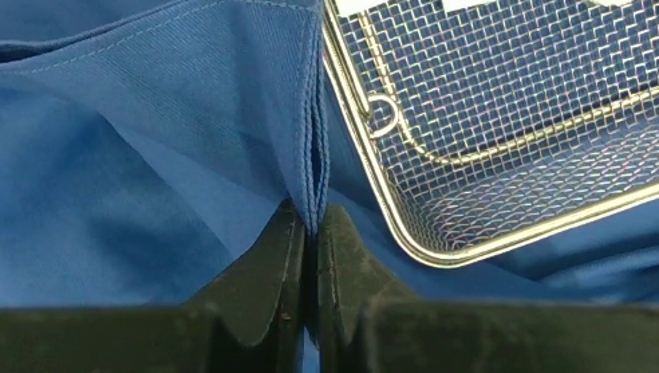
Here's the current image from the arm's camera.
In the real scene, the surface at [596, 154] and the surface at [413, 98] are separated by 96 mm, point to point.
By my estimate, the surface at [221, 126] is 150 mm from the camera.
The surface at [27, 248] appears at a camera distance of 287 mm.
The range offset of the surface at [580, 208] beyond the surface at [260, 297] is 161 mm.
By my estimate, the surface at [413, 98] is 292 mm from the camera.
By my estimate, the surface at [596, 154] is 290 mm from the camera.
The surface at [87, 220] is at a depth of 287 mm.
